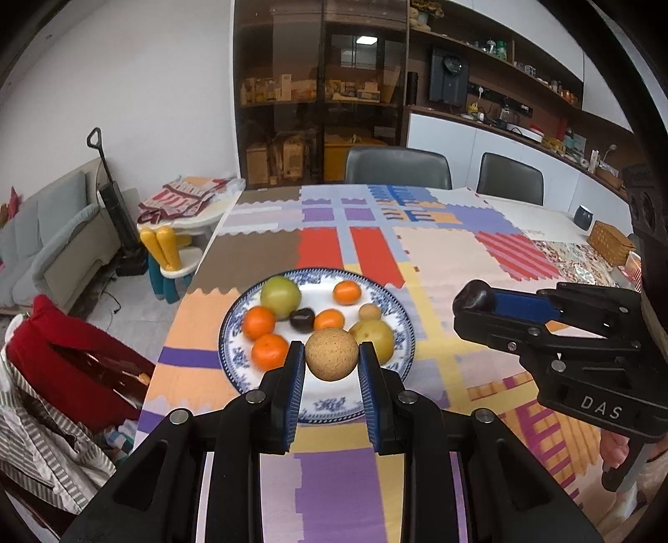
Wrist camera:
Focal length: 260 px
Q: Determine the physical width of the small tan round fruit at (330, 347). (in meters) Tell me briefly.
A: Close to 0.023 m.
Q: What is the direct line distance between the blue-and-white plate at (325, 402) and the colourful patchwork cloth at (421, 242)? (in meters) Tell me briefly.
A: Roughly 0.350 m in a straight line.
Q: I'd like the distance from the camera to the colourful patchwork cloth at (421, 242). (in meters) Tell me briefly.
A: Close to 0.459 m.
